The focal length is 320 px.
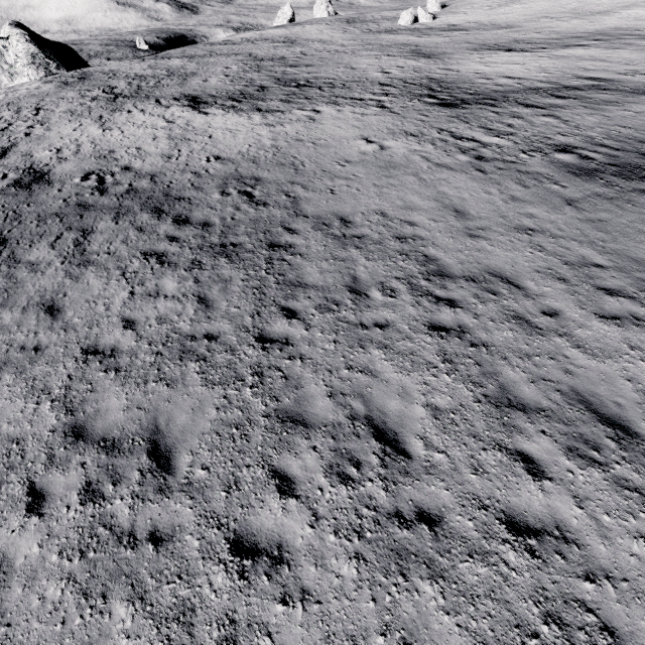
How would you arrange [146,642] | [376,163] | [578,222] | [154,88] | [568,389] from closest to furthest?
1. [146,642]
2. [568,389]
3. [578,222]
4. [376,163]
5. [154,88]

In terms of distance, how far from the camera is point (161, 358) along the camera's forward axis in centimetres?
739

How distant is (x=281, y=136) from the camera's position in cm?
1881

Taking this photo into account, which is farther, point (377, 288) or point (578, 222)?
point (578, 222)

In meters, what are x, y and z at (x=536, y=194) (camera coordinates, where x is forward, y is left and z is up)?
(12.34, -8.19, 4.92)

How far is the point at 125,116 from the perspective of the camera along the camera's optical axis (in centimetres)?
2383

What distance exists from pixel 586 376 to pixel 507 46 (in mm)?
48301

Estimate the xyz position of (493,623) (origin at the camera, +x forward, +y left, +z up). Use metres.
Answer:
(4.09, -2.16, -3.81)

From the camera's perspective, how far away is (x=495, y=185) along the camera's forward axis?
1298 cm

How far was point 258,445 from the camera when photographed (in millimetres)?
5840

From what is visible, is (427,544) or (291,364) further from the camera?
(291,364)

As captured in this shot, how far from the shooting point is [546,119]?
19.0 metres

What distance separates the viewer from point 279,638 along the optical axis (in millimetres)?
4074

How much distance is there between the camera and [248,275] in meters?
9.46

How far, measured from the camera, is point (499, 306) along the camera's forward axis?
26.6ft

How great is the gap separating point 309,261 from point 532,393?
6.57 m

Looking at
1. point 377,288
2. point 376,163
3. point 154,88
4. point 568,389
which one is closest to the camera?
point 568,389

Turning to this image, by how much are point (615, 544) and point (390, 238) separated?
863 centimetres

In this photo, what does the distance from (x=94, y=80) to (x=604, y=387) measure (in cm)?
5019

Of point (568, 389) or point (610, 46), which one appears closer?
point (568, 389)

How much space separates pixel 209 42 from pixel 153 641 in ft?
262

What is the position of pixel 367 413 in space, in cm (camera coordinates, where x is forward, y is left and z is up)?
(620, -86, -175)

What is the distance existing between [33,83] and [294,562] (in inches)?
2204
